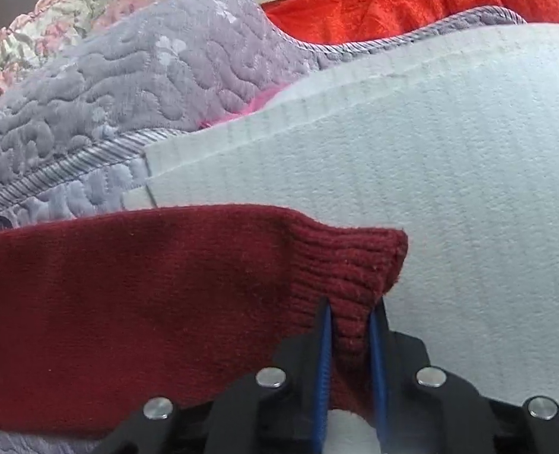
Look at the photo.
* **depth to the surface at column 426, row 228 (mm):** 142
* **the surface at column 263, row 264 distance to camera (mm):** 149
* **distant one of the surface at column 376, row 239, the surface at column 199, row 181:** surface at column 199, row 181
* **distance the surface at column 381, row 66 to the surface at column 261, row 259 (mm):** 120
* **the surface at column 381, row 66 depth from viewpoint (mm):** 177
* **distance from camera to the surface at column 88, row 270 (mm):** 166
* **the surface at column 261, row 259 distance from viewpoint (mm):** 149
